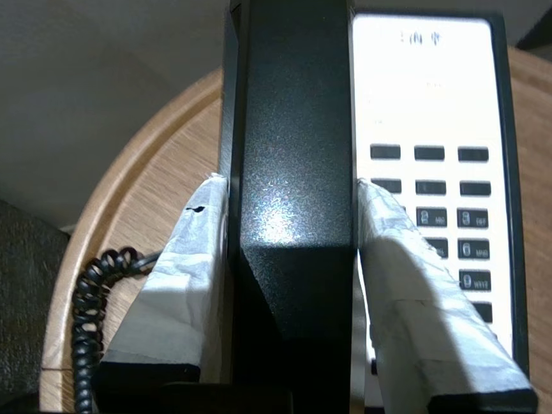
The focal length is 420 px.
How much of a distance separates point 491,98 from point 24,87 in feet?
1.243

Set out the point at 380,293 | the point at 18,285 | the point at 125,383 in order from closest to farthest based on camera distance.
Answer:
1. the point at 125,383
2. the point at 380,293
3. the point at 18,285

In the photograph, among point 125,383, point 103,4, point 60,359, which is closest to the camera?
point 125,383

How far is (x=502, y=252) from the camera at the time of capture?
8.23 inches

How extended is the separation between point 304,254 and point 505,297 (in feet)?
0.502

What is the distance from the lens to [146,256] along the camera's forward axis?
24.3cm

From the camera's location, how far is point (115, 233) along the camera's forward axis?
25.3cm

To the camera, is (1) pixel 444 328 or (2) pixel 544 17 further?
(2) pixel 544 17

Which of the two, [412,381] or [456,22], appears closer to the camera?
[412,381]

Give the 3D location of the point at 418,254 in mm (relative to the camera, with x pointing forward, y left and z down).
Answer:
(83, -28, 9)

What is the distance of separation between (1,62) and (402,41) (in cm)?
31.8

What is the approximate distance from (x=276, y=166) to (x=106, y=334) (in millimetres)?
185

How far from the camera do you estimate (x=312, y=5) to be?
11.1cm

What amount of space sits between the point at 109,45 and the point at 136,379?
0.369 m

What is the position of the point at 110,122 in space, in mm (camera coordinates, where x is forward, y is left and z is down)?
(465, 187, -96)

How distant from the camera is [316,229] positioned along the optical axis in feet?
0.324

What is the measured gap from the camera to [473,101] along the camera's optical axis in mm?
224

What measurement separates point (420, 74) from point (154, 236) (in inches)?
7.00

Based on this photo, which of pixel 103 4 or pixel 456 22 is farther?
pixel 103 4

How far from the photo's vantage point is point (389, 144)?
0.718 feet

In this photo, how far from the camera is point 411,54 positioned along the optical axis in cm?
23.1

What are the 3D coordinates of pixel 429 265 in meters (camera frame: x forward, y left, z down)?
(0.080, -0.029, 0.011)

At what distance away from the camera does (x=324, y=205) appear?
10.0cm
